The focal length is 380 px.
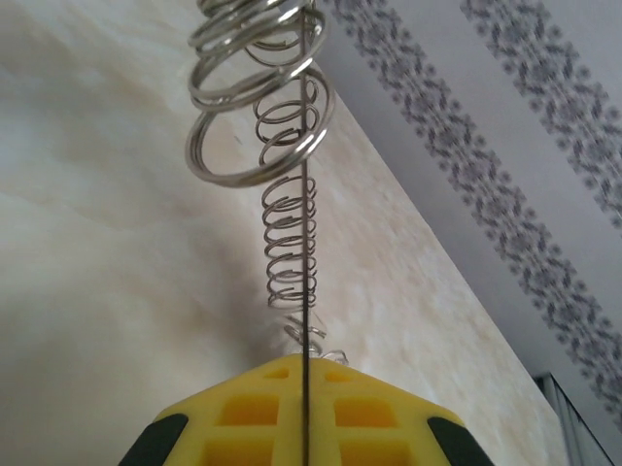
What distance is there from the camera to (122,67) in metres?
0.208

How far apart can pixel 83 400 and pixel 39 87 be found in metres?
0.131

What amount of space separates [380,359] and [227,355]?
12.1cm

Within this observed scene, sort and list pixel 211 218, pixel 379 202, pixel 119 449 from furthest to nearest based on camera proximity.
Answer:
pixel 379 202 → pixel 211 218 → pixel 119 449

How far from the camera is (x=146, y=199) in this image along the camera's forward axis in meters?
0.174

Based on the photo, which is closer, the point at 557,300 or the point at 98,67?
the point at 98,67

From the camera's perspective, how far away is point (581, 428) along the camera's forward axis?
20.84 inches

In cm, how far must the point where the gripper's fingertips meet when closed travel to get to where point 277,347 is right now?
9.6

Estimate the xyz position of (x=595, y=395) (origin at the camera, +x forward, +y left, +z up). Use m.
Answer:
(0.540, -0.416, -0.228)

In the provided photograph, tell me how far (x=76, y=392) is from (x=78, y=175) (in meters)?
0.085

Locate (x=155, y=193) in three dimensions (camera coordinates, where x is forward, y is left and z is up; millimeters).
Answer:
(180, 70, 20)

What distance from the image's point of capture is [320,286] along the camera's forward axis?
0.787 ft

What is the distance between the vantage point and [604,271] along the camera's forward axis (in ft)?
1.632

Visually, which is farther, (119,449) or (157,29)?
(157,29)

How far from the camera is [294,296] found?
0.215 metres

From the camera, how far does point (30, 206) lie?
0.134 m

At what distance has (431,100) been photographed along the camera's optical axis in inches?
21.05

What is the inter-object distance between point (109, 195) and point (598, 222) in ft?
1.850

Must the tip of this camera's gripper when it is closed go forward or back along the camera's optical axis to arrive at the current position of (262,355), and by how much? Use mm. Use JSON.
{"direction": "forward", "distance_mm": 83}

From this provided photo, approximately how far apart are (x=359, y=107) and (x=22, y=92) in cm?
48.9

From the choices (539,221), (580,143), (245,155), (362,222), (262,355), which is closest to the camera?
(262,355)

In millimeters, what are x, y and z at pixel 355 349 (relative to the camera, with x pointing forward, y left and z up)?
(233, -31, -69)

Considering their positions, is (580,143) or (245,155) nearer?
(245,155)

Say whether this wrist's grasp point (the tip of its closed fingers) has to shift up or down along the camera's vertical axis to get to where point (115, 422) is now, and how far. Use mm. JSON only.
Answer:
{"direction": "down", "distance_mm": 24}

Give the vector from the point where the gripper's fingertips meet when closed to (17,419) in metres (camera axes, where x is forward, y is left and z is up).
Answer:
(0.008, 0.078, -0.015)

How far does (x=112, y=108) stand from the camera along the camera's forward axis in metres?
0.187

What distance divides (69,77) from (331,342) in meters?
0.190
